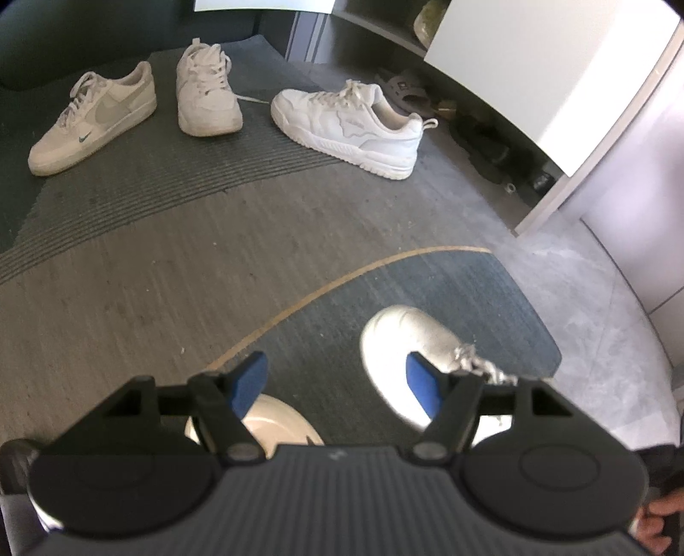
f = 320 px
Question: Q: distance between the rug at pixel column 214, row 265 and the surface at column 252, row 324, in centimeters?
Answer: roughly 8.5 cm

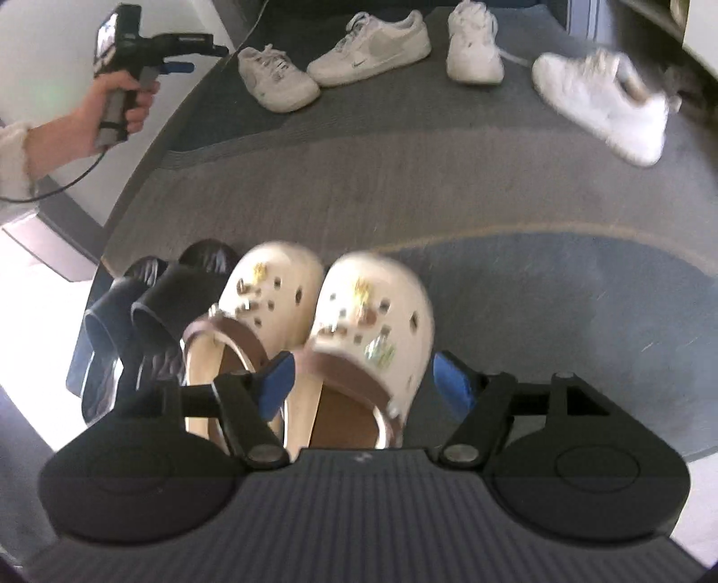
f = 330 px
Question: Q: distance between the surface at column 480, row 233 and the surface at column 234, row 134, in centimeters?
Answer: roughly 54.4 cm

